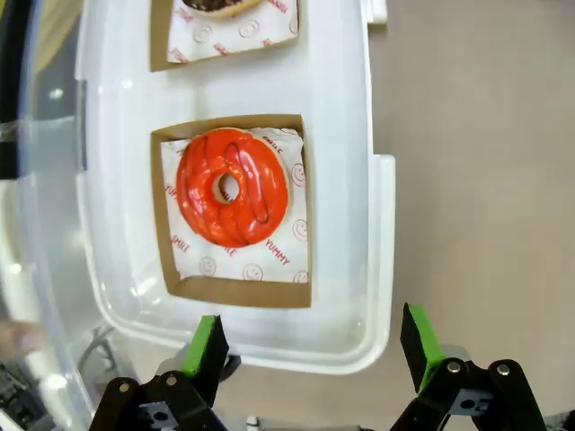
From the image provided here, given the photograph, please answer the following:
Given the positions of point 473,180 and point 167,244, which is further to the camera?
point 167,244

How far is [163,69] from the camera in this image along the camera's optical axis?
24.4cm

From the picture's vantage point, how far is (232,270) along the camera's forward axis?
0.928 ft

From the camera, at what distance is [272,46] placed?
0.233m

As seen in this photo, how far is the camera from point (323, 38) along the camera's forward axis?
0.734 ft

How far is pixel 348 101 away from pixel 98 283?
0.310 m

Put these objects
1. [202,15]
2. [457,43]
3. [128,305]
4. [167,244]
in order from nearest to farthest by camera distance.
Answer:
1. [457,43]
2. [202,15]
3. [167,244]
4. [128,305]

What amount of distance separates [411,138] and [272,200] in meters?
0.115

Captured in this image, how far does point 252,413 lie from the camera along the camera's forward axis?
328mm

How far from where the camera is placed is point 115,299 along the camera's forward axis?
0.324 m

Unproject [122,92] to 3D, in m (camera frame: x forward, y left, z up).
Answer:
(0.283, 0.167, 0.130)

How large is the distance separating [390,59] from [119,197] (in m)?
0.286

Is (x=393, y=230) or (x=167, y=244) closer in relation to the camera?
(x=393, y=230)

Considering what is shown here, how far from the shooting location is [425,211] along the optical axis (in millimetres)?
237

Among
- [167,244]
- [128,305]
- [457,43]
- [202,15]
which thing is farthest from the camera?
[128,305]

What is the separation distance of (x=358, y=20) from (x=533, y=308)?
285 millimetres

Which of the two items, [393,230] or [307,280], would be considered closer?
[393,230]

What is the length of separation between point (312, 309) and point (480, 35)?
0.271 metres

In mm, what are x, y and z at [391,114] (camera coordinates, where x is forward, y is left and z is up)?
(230, -79, 80)

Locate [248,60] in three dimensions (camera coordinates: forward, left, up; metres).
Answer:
(0.245, 0.032, 0.132)

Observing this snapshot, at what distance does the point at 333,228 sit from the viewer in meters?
0.253

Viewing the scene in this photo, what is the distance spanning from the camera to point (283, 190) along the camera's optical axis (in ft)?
0.762

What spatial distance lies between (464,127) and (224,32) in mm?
211
